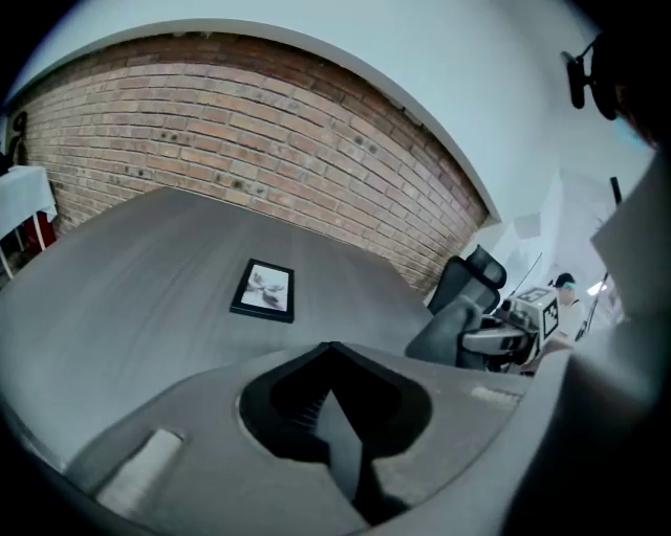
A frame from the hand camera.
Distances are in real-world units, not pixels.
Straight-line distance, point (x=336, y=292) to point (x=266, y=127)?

~65.4 cm.

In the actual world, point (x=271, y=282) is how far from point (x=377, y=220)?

~64.0 cm.

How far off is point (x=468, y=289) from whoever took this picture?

~85.6 cm.

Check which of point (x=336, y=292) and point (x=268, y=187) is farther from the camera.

Point (x=268, y=187).

